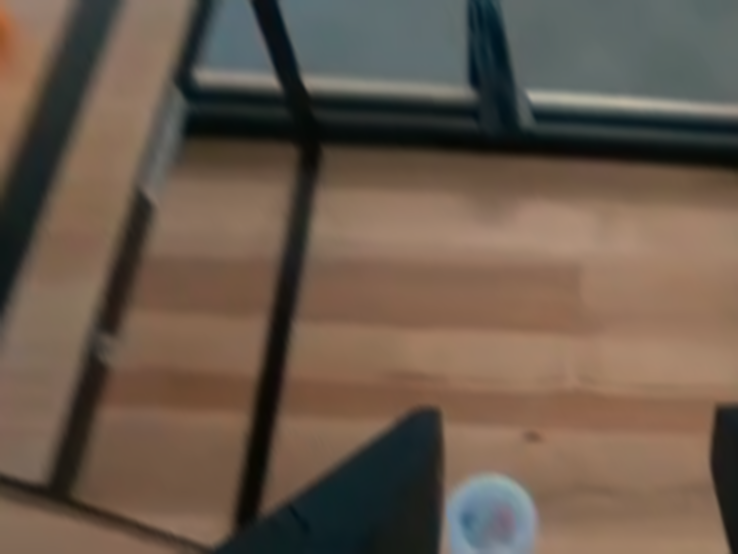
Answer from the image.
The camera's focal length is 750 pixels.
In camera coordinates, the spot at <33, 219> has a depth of 20.5 centimetres.
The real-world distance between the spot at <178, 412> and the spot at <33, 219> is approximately 15.5 centimetres.
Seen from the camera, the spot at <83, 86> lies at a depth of 23.0 centimetres.
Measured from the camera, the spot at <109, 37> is 23.8 centimetres away.
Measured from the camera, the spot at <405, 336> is 34.5 centimetres away.
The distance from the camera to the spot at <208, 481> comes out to 32.6 centimetres.
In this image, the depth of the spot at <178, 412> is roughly 34.2 centimetres.
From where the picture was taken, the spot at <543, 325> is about 33.9 centimetres away.
